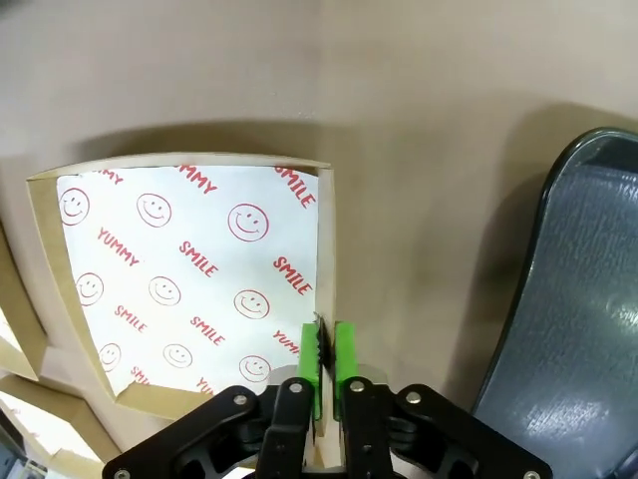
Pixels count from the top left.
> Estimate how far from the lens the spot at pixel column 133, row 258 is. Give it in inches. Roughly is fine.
~6 in
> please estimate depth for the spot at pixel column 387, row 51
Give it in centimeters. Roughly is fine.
~11 cm
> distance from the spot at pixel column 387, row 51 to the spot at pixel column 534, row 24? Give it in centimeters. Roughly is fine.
~6 cm
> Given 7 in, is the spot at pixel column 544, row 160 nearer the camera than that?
Yes
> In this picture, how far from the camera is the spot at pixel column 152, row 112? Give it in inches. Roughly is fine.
~5 in
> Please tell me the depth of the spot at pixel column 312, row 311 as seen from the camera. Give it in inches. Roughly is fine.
~7 in
